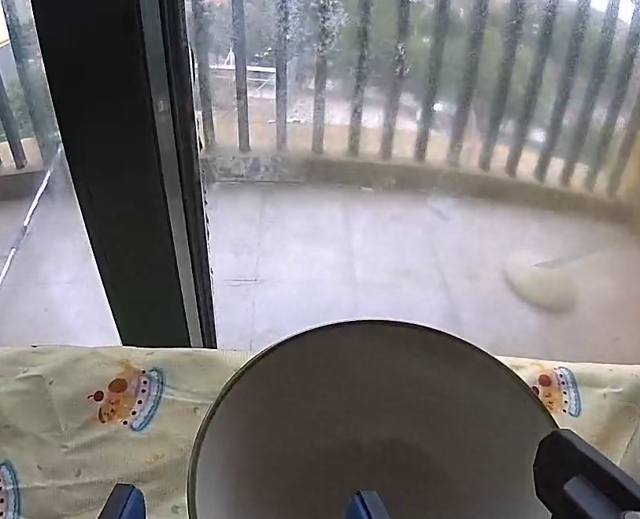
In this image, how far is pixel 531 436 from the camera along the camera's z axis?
15.4 cm

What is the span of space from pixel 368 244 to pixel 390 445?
30.3 cm

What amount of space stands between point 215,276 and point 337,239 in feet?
0.409

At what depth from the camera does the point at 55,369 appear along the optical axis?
22.4 centimetres

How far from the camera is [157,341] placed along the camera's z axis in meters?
0.426

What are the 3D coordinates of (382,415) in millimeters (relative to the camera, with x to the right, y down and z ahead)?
(24, 58, 175)

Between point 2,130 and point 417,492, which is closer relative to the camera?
point 417,492

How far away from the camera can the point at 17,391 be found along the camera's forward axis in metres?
0.210

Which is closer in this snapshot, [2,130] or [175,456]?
[175,456]

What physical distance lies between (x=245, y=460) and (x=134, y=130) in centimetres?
23.5

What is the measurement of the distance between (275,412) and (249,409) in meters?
0.011

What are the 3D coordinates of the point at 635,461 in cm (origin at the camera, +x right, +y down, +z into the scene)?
(12.4, 6.6, 14.5)

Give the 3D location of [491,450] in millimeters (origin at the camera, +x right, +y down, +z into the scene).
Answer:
(66, 66, 162)

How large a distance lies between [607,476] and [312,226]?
1.255 ft

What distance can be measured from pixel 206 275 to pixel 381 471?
32.6 cm

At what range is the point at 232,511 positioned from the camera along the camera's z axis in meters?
0.129

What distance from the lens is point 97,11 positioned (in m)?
0.240

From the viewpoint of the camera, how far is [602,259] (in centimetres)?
47.7

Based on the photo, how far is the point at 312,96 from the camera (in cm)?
37.0

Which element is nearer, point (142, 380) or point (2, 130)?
point (142, 380)

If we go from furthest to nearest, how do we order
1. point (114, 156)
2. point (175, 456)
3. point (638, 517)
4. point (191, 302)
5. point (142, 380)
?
point (191, 302) > point (114, 156) > point (142, 380) > point (175, 456) > point (638, 517)

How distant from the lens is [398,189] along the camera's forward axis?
42.7 centimetres

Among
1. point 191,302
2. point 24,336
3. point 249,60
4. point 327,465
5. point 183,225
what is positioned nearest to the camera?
point 327,465
